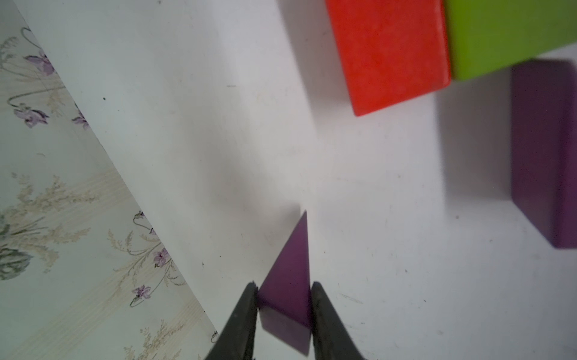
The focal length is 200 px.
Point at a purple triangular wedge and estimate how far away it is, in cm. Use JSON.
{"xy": [285, 309], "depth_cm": 7.8}
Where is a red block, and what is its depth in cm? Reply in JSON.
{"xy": [389, 34], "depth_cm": 6.1}
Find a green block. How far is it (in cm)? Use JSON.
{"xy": [499, 31], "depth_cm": 5.2}
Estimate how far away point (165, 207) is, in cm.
21.3
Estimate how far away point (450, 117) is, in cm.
8.5
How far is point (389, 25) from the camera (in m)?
0.060
